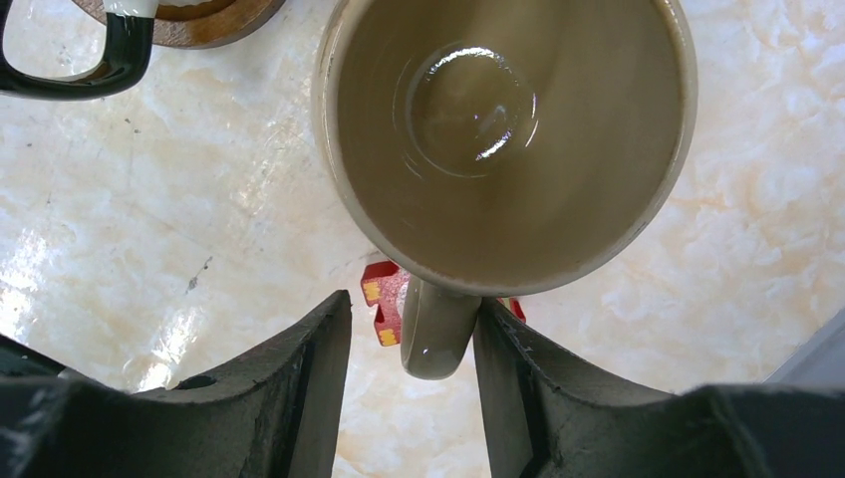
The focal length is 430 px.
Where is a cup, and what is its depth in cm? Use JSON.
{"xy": [505, 107], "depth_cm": 16.8}
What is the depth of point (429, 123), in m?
0.17
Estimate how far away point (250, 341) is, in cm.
22.7
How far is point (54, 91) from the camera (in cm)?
11.4
